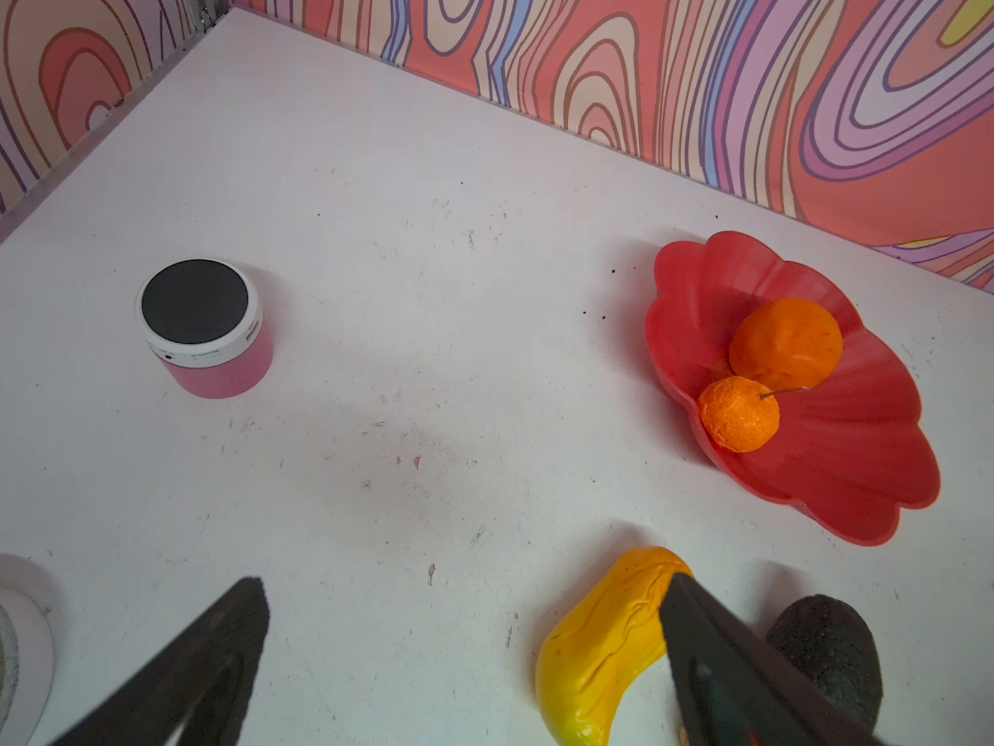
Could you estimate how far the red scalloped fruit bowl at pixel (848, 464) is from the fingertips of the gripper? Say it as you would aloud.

forty-one centimetres

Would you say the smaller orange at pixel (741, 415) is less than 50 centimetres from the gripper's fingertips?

yes

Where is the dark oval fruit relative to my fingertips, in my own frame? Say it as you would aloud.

right: twenty-two centimetres, down: sixteen centimetres and forward: nine centimetres

